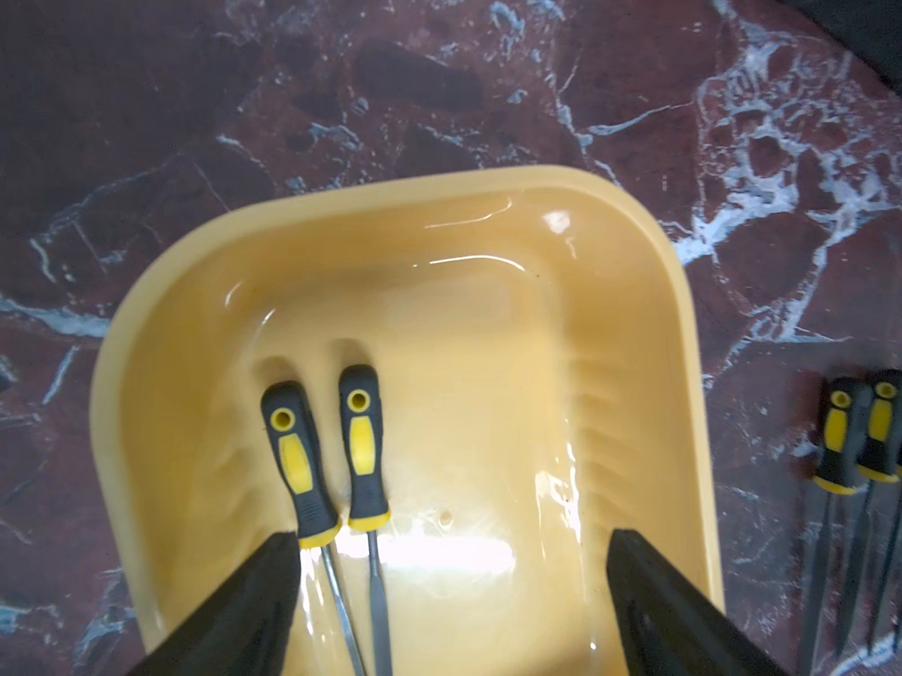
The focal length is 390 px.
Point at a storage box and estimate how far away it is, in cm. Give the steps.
Position in the image: (440, 187)
Endpoints: (96, 471), (704, 407)
Span in pixels = sqrt((704 - 96)^2 + (471 - 407)^2) = 611 px
True span ≈ 16.5 cm
Distance = focal length * true span / span in pixels = 390 * 16.5 / 611 = 10.5 cm
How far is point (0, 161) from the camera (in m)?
0.131
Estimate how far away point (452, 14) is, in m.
0.163
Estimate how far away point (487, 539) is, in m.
0.179
